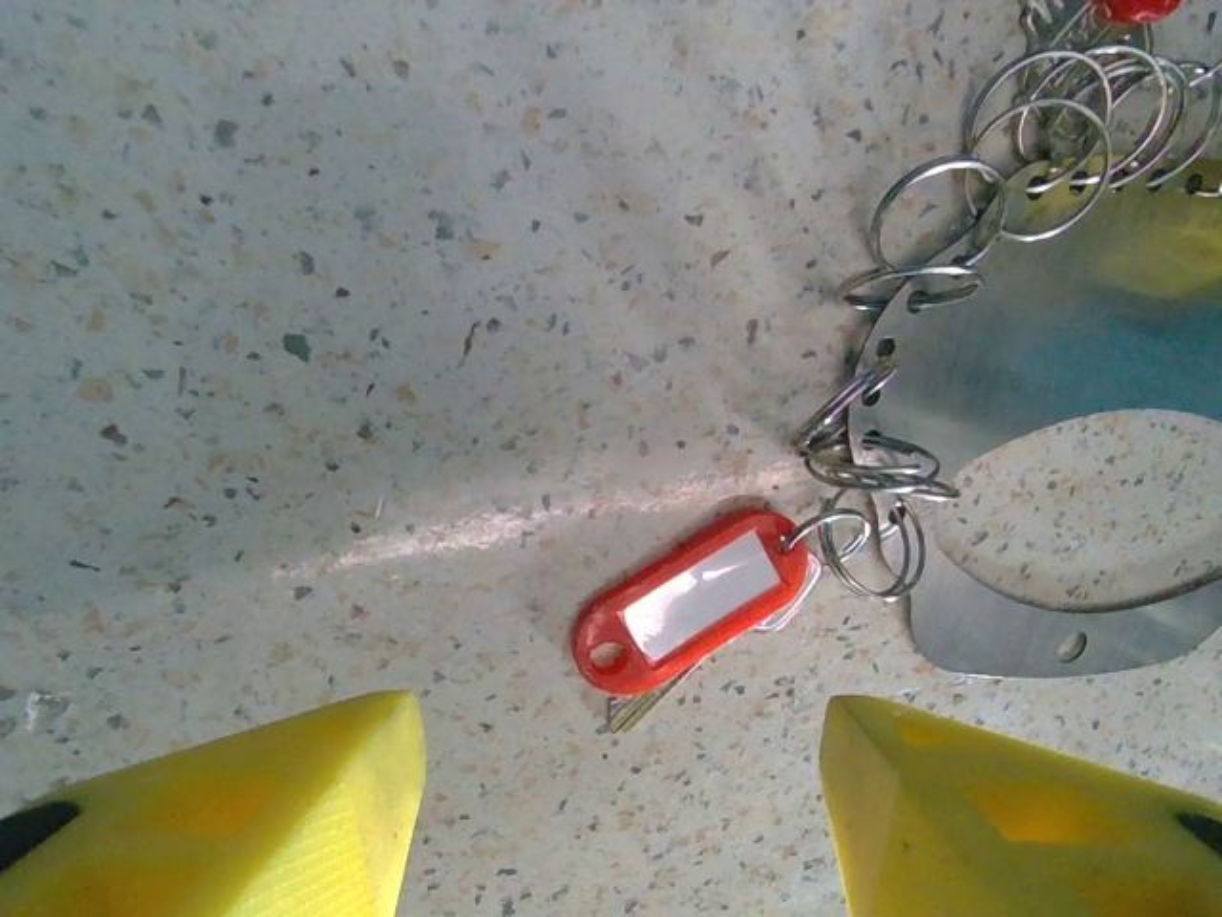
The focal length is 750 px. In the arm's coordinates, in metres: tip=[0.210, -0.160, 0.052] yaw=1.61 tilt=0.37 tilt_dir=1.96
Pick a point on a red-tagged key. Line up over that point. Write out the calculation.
Red-tagged key: at (739, 572)
Going straight down, the gripper lands at: (538, 573)
Gap right in the picture ≈ 0.038 m
Gap up in the picture ≈ -0.004 m
Picture right, in the arm's axes = (cos(yaw), sin(yaw)) = (cos(1.61), sin(1.61)) = (-0.039, 0.999)
Picture up, in the arm's axes = (-sin(yaw), cos(yaw)) = (-0.999, -0.039)
Move = gap right × picture right + gap up × picture up = 0.038 × (-0.039, 0.999) + (-0.004) × (-0.999, -0.039) = (0.003, 0.038) m
New position = tip + move = (0.210, -0.160) + (0.003, 0.038) = (0.213, -0.122) m
Distance to move = √(0.003² + 0.038²) = 0.038 m
Lined up already (within 0.02 m)? 0.038 ≥ 0.02, so no
